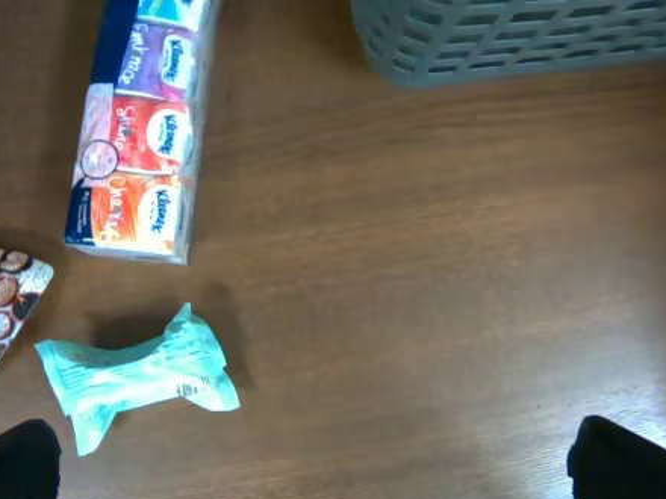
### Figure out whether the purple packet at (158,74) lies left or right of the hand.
The answer is left.

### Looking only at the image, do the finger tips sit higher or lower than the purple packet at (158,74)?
The finger tips are lower in the image.

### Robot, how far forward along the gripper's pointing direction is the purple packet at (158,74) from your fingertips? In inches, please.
About 11.5 inches, forward only.

